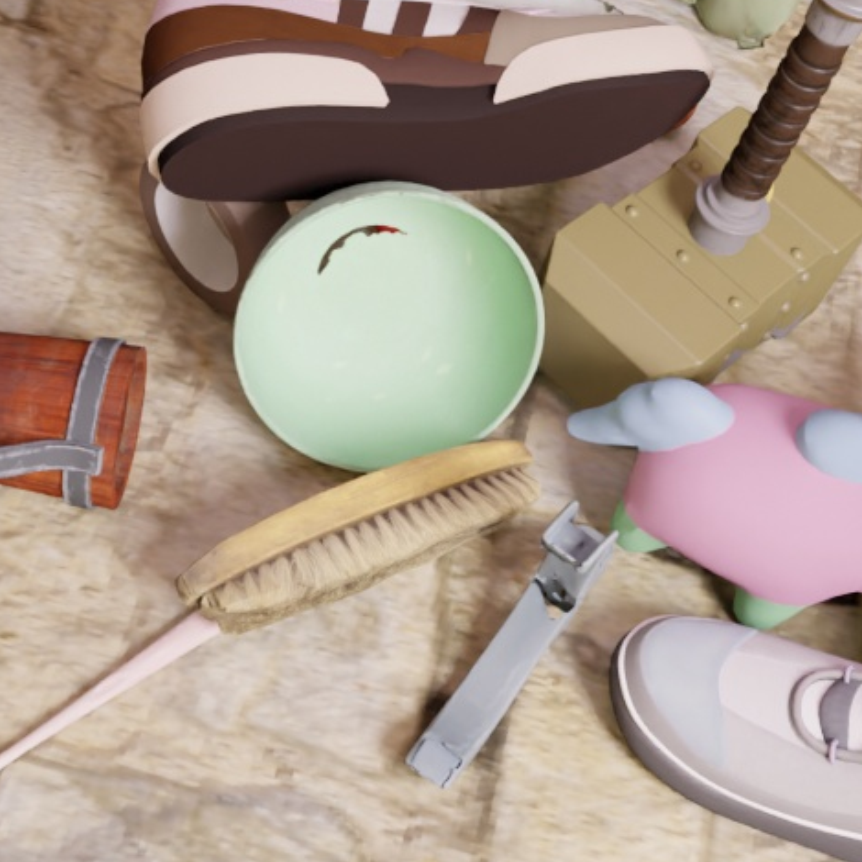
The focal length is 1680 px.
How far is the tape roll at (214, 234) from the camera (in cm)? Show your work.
Edges: (140, 183), (288, 218)
Actual size parallel to the image plane ≈ 7.9 cm
Size in the image = √((288 - 140)² + (218 - 183)²) = 152 px
Distance from the camera = focal length × actual size / size in the image = 1680 × 7.9 / 152 = 87.3 cm
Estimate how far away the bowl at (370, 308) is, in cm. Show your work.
Edges: (232, 326), (544, 326)
Actual size parallel to the image plane ≈ 15.5 cm
Size in the image = 544 - 232 = 312 px
Distance from the camera = focal length × actual size / size in the image = 1680 × 15.5 / 312 = 83.5 cm
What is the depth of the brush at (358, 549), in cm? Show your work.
Edges: (187, 606), (533, 459)
Actual size parallel to the image plane ≈ 17.9 cm
Size in the image = √((533 - 187)² + (606 - 459)²) = 376 px
Distance from the camera = focal length × actual size / size in the image = 1680 × 17.9 / 376 = 80.0 cm
